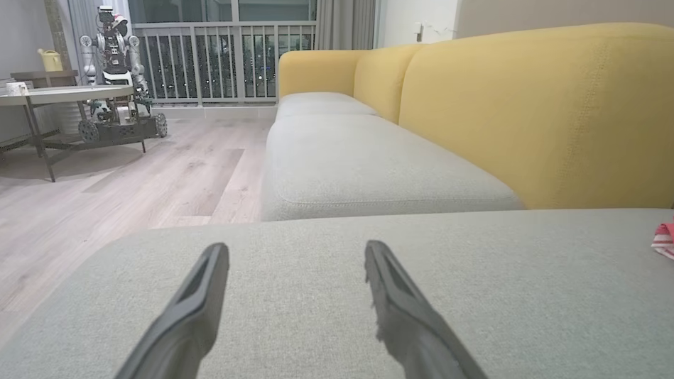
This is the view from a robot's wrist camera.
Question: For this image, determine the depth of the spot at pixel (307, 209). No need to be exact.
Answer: About 70 cm.

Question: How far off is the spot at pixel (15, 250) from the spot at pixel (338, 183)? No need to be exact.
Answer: About 122 cm.

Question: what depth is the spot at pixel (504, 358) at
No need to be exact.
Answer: About 28 cm.

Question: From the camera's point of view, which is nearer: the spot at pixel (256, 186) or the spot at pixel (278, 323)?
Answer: The spot at pixel (278, 323).

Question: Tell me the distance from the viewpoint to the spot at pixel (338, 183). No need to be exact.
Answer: About 77 cm.

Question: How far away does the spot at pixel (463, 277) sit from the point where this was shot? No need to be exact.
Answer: About 38 cm.

